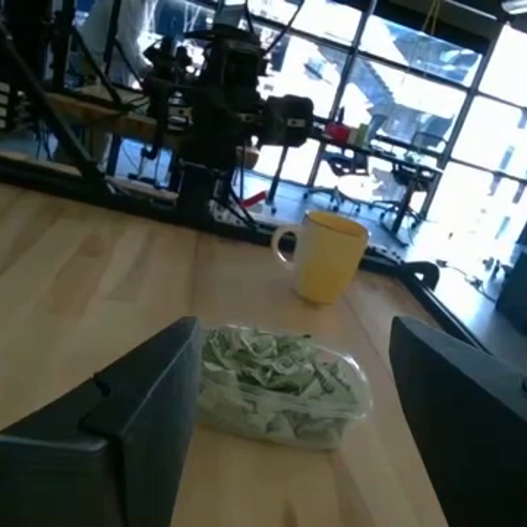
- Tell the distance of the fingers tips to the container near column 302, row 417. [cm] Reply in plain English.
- I'd put it at 25.2 centimeters.
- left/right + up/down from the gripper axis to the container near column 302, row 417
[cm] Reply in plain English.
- Go 1.7 centimeters right and 16.9 centimeters down.
